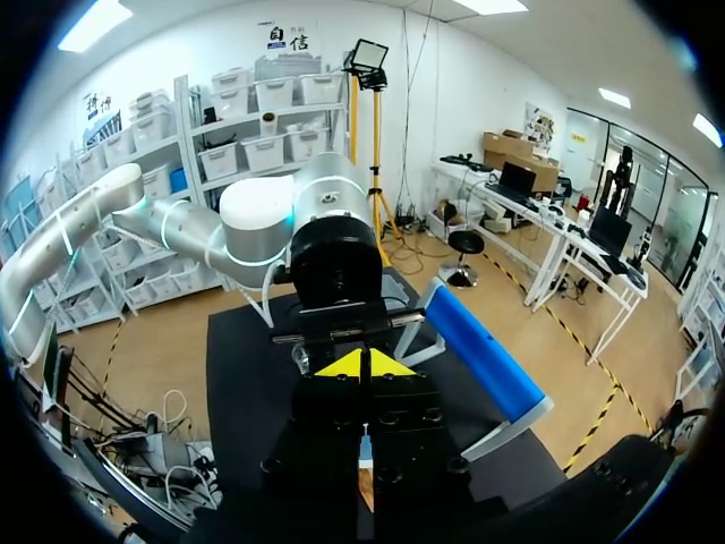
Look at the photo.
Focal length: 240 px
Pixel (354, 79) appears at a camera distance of 128 centimeters.
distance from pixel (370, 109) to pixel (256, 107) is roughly 110 centimeters
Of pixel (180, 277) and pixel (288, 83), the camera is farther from pixel (180, 277).
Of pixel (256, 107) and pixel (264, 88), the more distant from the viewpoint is pixel (256, 107).
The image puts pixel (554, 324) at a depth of 150 centimeters.
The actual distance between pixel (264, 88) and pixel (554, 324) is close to 284 centimeters.
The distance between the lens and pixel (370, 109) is 197 centimeters.
